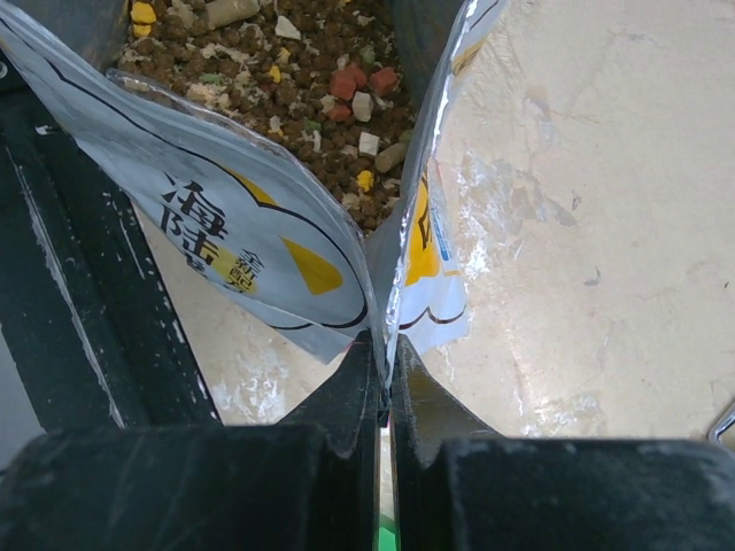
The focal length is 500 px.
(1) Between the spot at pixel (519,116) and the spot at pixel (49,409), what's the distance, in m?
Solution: 0.436m
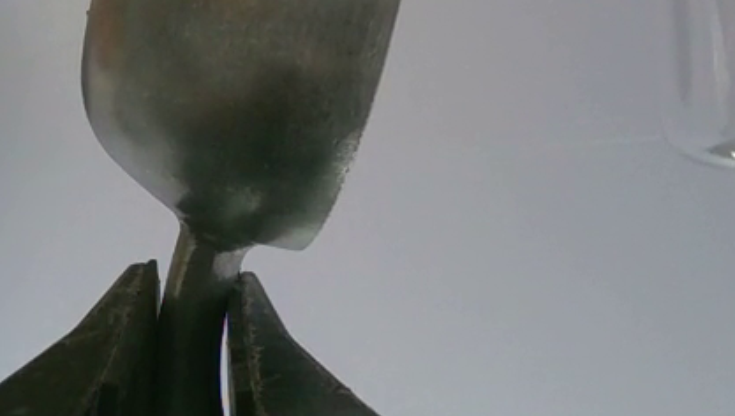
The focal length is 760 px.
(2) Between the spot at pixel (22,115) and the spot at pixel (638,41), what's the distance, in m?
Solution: 0.636m
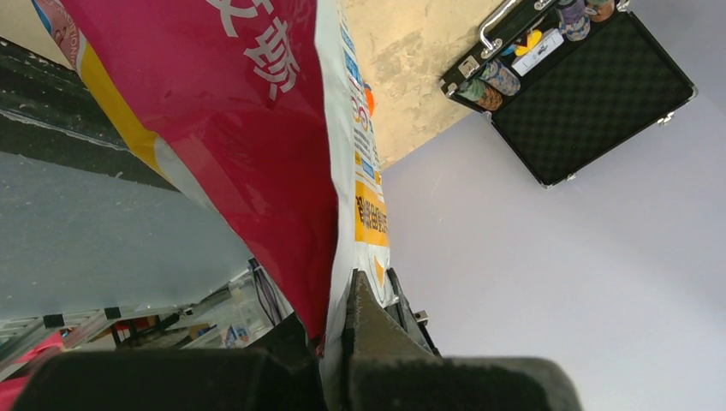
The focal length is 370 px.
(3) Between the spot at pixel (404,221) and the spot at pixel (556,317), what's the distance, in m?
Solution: 0.390m
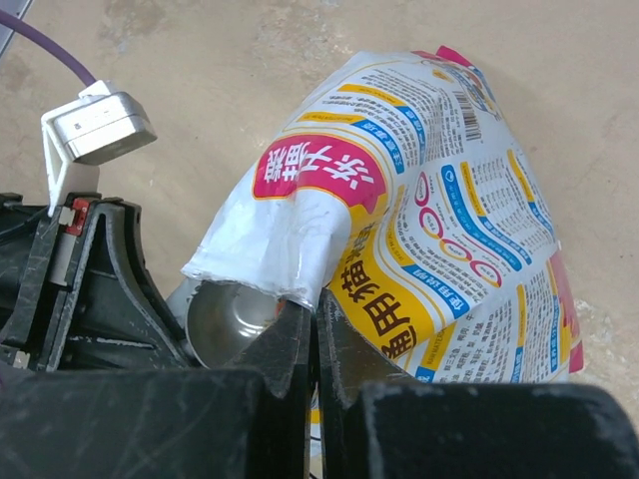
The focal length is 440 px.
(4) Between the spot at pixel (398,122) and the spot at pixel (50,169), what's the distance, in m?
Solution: 0.179m
